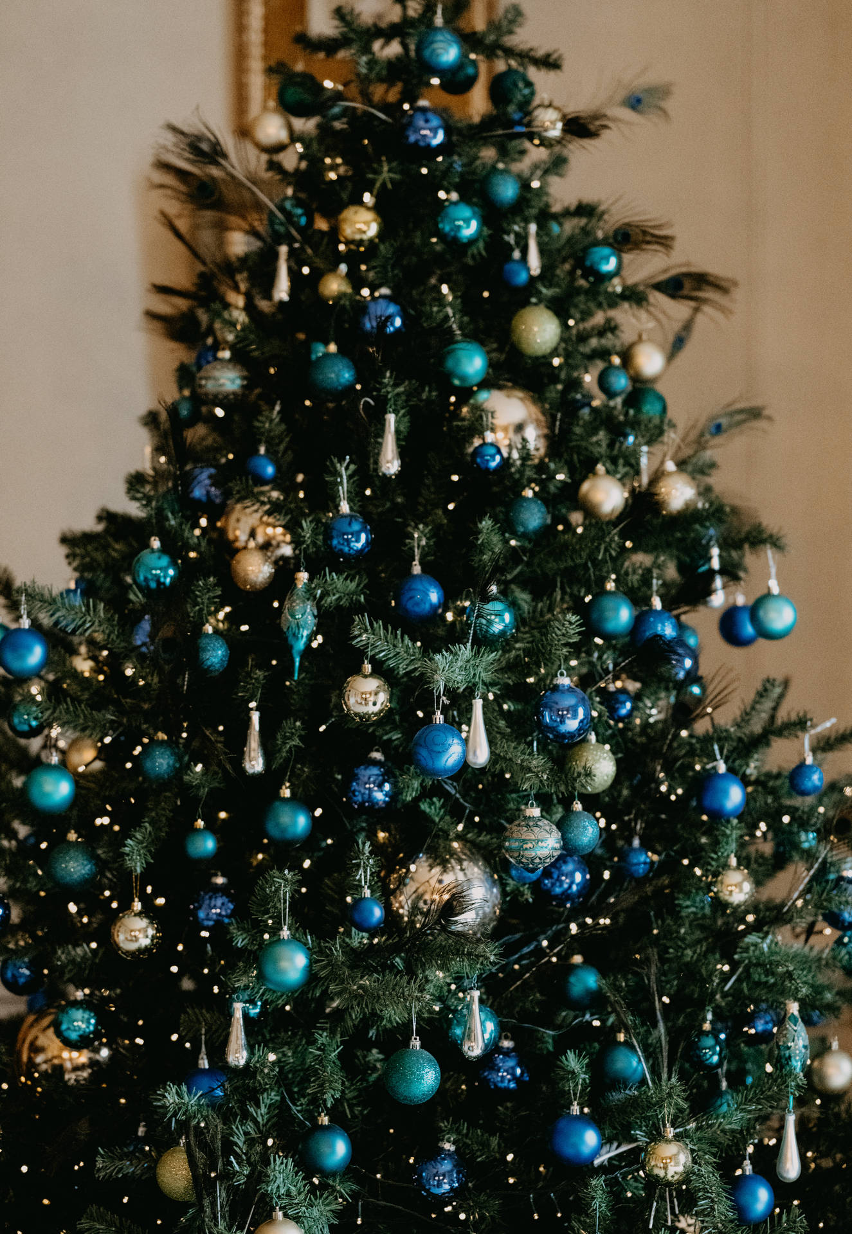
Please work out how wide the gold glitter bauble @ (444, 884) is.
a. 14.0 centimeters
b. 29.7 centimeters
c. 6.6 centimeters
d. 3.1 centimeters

a

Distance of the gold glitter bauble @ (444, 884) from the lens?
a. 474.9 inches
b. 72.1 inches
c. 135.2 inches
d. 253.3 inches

b

